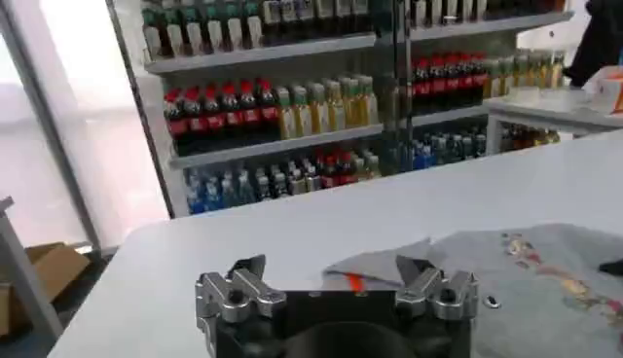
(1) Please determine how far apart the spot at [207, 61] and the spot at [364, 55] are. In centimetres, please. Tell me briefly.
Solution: The distance is about 68.4 centimeters.
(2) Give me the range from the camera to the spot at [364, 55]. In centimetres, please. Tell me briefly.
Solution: I'd estimate 144.1 centimeters.
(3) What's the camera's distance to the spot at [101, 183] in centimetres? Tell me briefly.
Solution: The spot at [101, 183] sits about 179.3 centimeters away.
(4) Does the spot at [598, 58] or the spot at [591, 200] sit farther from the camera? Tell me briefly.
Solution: The spot at [598, 58] is further away.
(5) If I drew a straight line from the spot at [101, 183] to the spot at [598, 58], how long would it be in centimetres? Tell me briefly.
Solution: The distance is about 240.8 centimeters.
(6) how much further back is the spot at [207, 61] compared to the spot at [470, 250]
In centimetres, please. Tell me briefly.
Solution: The spot at [207, 61] sits 81.8 centimeters further back.
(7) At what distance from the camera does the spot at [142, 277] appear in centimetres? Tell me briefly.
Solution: 41.5 centimeters.
